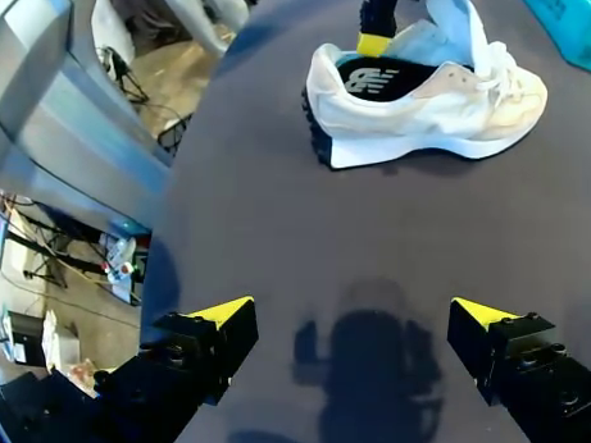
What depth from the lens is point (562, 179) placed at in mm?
199

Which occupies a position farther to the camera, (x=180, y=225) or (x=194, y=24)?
(x=194, y=24)

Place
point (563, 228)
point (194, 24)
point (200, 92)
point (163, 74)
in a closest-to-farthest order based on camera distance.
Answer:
point (563, 228) → point (194, 24) → point (200, 92) → point (163, 74)

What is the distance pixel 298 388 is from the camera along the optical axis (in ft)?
0.752

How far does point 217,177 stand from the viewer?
12.93 inches

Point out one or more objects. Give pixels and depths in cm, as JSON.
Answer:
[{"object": "black insole", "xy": [382, 78], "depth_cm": 22.0}]

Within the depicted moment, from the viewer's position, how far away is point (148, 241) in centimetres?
88.4

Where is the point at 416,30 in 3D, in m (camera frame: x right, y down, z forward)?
(0.103, -0.180, 0.186)

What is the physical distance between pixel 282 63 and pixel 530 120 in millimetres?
353

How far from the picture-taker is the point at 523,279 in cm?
19.2

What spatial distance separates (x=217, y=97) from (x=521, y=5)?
2.254 feet

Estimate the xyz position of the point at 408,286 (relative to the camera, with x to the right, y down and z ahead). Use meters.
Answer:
(0.102, 0.062, 0.229)

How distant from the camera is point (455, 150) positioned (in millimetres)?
240

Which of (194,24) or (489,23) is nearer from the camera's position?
(489,23)

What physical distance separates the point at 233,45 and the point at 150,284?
42.8 centimetres

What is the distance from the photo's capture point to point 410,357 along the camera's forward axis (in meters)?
0.208

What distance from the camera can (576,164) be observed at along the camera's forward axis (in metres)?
0.194

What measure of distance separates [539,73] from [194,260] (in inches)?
22.26
